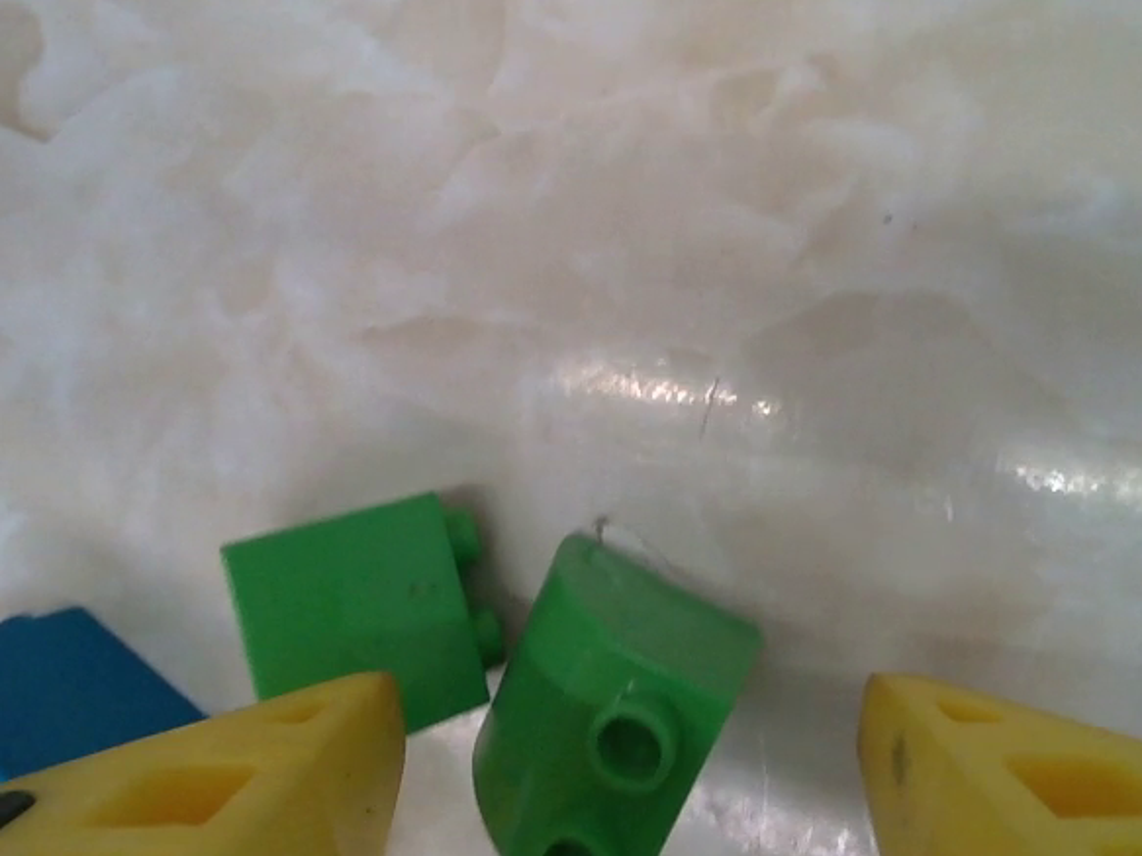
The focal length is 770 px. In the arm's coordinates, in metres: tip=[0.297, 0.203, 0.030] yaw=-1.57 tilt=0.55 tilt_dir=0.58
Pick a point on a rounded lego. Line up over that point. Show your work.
Rounded lego: at (608, 708)
Spot straight below the gripper: (632, 712)
Error right in the image ≈ 0.001 m
Error up in the image ≈ 0.004 m
Image right, in the arm's axes = (cos(yaw), sin(yaw)) = (cos(-1.57), sin(-1.57)) = (0.001, -1.000)
Image up, in the arm's axes = (-sin(yaw), cos(yaw)) = (1.000, 0.001)
Move = error right · image right + error up · image up = 0.001 · (0.001, -1.000) + 0.004 · (1.000, 0.001) = (0.004, -0.001) m
Target = tip + move = (0.297, 0.203) + (0.004, -0.001) = (0.301, 0.202) m
Length of the move = √(0.004² + (-0.001)²) = 0.004 m
Lined up to begin with (within 0.02 m)? 0.004 < 0.02, so yes
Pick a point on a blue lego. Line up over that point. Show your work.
Blue lego: at (69, 686)
Spot straight below the gripper: (632, 712)
Error right in the image ≈ -0.098 m
Error up in the image ≈ -0.008 m (measured parallel to the ground, though from here the point appears above the landing spot)
Image right, in the arm's axes = (cos(yaw), sin(yaw)) = (cos(-1.57), sin(-1.57)) = (0.001, -1.000)
Image up, in the arm's axes = (-sin(yaw), cos(yaw)) = (1.000, 0.001)
Move = error right · image right + error up · image up = -0.098 · (0.001, -1.000) + (-0.008) · (1.000, 0.001) = (-0.008, 0.098) m
Target = tip + move = (0.297, 0.203) + (-0.008, 0.098) = (0.289, 0.301) m
Length of the move = √((-0.008)² + 0.098²) = 0.098 m
Lined up to begin with (within 0.02 m)? 0.098 ≥ 0.02, so no
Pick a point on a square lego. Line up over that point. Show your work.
Square lego: at (361, 610)
Spot straight below the gripper: (632, 712)
Error right in the image ≈ -0.038 m
Error up in the image ≈ 0.010 m
Image right, in the arm's axes = (cos(yaw), sin(yaw)) = (cos(-1.57), sin(-1.57)) = (0.001, -1.000)
Image up, in the arm's axes = (-sin(yaw), cos(yaw)) = (1.000, 0.001)
Move = error right · image right + error up · image up = -0.038 · (0.001, -1.000) + 0.010 · (1.000, 0.001) = (0.010, 0.038) m
Target = tip + move = (0.297, 0.203) + (0.010, 0.038) = (0.307, 0.241) m
Length of the move = √(0.010² + 0.038²) = 0.039 m
Lined up to begin with (within 0.02 m)? 0.039 ≥ 0.02, so no
